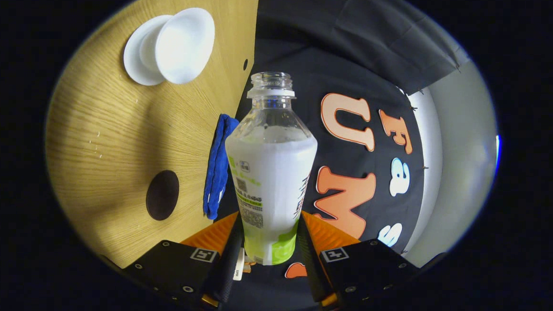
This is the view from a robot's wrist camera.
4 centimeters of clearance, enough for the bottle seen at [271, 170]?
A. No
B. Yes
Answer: A
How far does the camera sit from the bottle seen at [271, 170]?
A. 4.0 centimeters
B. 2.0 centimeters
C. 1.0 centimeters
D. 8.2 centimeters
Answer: D
